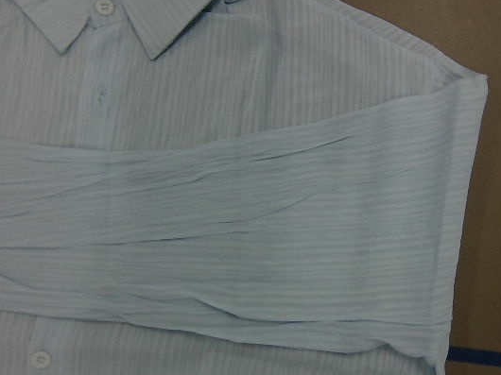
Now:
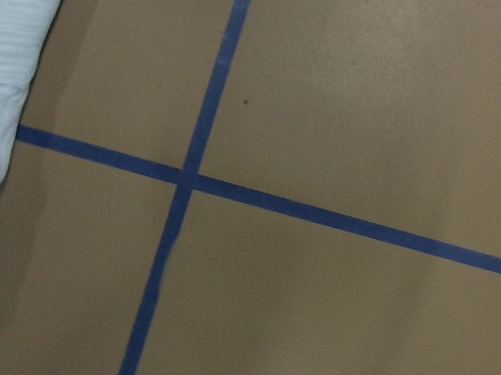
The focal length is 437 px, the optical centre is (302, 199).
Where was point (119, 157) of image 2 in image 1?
out of view
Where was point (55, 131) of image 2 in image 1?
[472, 346]
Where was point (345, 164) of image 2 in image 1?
out of view
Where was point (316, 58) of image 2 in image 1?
out of view
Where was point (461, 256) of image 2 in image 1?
out of view
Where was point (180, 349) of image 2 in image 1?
out of view
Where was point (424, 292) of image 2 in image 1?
out of view
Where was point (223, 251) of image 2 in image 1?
out of view
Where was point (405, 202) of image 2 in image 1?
out of view
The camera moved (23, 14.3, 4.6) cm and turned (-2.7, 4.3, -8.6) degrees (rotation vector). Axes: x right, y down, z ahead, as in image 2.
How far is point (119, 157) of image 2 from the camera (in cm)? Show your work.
Match in image 1: out of view, so can't triangulate
Depth ≈ 26.9 cm
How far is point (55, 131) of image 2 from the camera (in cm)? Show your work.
Match in image 1: (472, 346)
Lens distortion: small
With the camera's turn undone = (472, 346) rotated by (2.7, -4.3, 8.6) degrees = (412, 341)
Shift in x = 412 - 55 = 357 px
Pixels from centre = 412 - 302 = 110 px
Depth = (focal length * move right - pixels from centre * move ahead) / shift = (437 * 23 - 110 * 4.6) / 357 = (10051 - 506) / 357 = 9545 / 357 = 26.7 cm
